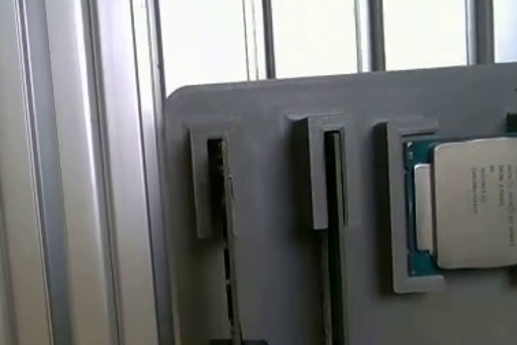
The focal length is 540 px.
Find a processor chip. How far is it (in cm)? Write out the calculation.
Location: (490, 185)
Endpoints: (486, 139), (492, 266)
Span in pixels = sqrt((492 - 486)**2 + (266 - 139)**2) = 127 px
Real span ~ 4.1 cm
Depth = focal length * real span / span in pixels = 540 * 4.1 / 127 = 17.4 cm
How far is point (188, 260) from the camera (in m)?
0.19
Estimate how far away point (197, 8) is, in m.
0.19
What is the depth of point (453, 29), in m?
0.19
